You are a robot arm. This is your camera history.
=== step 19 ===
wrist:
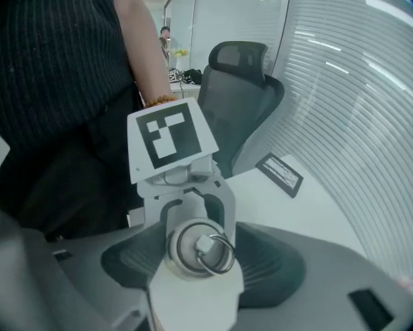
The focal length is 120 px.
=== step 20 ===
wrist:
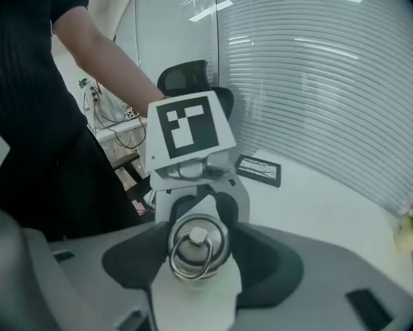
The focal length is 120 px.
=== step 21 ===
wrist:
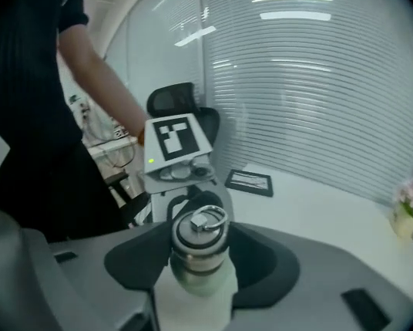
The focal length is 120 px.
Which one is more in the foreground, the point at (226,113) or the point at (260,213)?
point at (260,213)
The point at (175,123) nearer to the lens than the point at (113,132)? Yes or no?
yes
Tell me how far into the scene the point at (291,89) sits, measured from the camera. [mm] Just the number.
340
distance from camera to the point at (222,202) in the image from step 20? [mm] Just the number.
165
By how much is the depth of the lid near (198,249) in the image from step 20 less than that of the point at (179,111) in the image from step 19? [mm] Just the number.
28
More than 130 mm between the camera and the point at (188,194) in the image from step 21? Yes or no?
yes
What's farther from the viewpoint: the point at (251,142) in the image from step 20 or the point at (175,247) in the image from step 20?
point at (251,142) in the image from step 20
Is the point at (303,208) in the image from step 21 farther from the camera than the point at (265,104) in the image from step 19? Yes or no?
no
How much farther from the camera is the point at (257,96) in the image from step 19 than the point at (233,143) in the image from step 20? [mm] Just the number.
287
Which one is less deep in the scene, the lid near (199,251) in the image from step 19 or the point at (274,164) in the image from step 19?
lid near (199,251) in the image from step 19
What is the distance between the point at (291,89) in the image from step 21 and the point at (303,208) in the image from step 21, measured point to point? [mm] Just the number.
414
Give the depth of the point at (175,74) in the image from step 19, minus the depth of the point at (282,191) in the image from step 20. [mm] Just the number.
517
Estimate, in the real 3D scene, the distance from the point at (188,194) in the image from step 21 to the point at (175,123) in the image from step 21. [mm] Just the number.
102
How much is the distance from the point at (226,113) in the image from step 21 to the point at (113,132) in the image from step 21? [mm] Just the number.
932
